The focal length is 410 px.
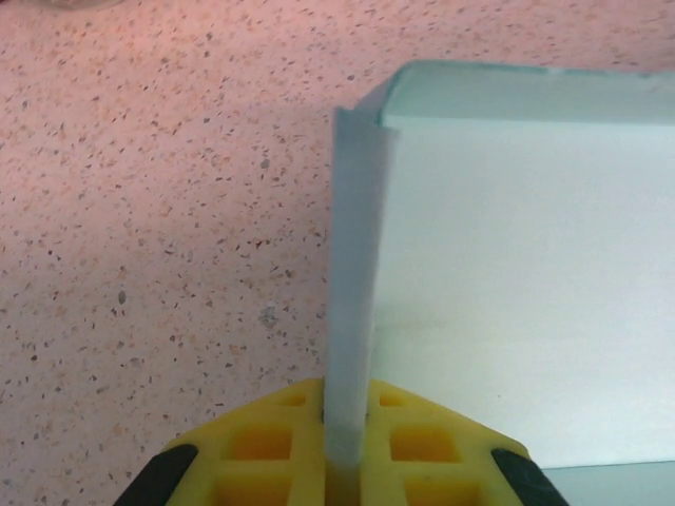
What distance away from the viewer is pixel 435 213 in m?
0.088

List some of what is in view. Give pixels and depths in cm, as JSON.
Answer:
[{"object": "pale blue paper box", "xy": [517, 286], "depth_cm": 9.5}]

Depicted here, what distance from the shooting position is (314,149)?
0.632 ft

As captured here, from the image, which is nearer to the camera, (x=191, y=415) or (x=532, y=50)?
(x=191, y=415)

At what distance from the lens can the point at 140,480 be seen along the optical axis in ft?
0.178

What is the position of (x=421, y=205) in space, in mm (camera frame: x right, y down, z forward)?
(18, -10, 87)

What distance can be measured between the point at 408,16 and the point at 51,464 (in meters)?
0.260

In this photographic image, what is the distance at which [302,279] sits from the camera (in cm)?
17.3

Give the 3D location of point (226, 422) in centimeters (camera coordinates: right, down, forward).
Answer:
(-1.9, 2.9, 7.0)

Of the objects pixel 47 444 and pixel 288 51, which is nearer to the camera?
pixel 47 444

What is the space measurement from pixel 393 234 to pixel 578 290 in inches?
1.86

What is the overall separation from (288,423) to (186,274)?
12.2 centimetres

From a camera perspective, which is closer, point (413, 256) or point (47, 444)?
point (413, 256)

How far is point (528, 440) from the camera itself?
0.114 meters

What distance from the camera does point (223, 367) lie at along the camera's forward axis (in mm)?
163

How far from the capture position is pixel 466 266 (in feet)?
0.304

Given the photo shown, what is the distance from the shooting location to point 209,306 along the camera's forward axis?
171mm

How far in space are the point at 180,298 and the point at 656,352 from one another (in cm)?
16.3
